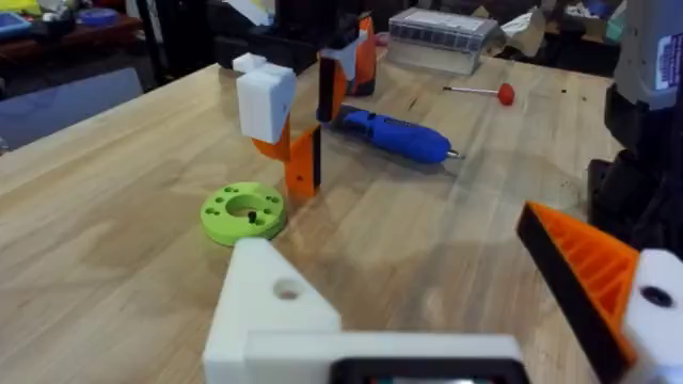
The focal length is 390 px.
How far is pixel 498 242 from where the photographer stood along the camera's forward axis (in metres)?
0.412

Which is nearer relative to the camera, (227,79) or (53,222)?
(53,222)

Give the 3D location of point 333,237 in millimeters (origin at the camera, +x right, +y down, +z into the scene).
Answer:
(-5, 44, 411)

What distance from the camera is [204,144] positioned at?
0.550 meters

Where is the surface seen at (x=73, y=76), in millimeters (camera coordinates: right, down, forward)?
(-950, -429, 1391)

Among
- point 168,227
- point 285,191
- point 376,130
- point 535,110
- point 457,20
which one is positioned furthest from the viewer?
point 457,20

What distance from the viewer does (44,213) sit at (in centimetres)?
42.6

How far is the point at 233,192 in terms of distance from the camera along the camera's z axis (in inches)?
16.98

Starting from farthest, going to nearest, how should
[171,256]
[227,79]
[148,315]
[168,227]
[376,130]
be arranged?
1. [227,79]
2. [376,130]
3. [168,227]
4. [171,256]
5. [148,315]

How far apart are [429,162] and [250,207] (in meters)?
0.239

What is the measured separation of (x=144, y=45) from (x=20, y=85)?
0.830m

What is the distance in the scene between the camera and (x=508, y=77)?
79.4 cm

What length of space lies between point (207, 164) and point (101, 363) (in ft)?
0.899

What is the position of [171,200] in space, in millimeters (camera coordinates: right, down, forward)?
(-194, 5, 451)

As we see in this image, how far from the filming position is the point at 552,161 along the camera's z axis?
544 mm

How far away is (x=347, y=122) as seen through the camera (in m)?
0.557

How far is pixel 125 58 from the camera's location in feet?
5.046

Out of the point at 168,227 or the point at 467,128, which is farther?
the point at 467,128

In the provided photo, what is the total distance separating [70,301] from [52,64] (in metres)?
1.394

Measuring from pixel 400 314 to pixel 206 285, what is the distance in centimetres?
17.7

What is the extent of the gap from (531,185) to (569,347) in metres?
0.233

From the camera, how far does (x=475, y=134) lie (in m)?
0.597

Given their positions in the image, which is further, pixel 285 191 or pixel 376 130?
pixel 376 130
